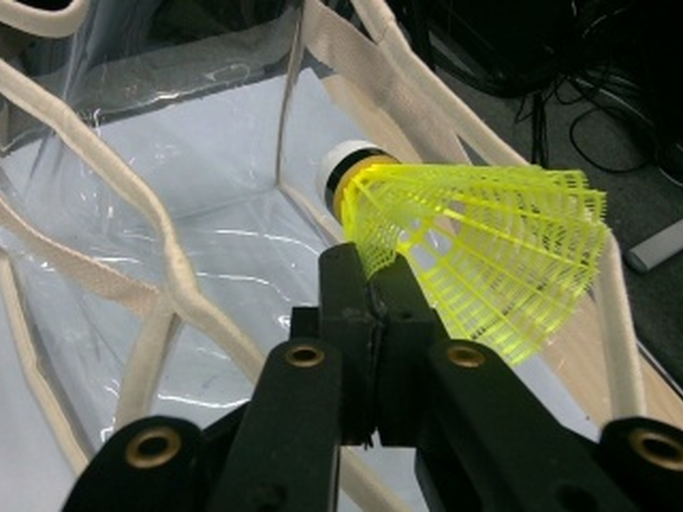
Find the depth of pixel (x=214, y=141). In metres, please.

~0.404 m.

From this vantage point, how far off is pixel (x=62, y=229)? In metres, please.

~0.328 m.

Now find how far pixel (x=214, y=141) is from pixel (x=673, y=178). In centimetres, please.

~152.9 cm.

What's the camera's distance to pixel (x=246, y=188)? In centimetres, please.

~38.5 cm.

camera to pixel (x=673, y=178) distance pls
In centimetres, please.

~144.3 cm.

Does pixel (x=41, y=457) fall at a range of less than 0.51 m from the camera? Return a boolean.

True

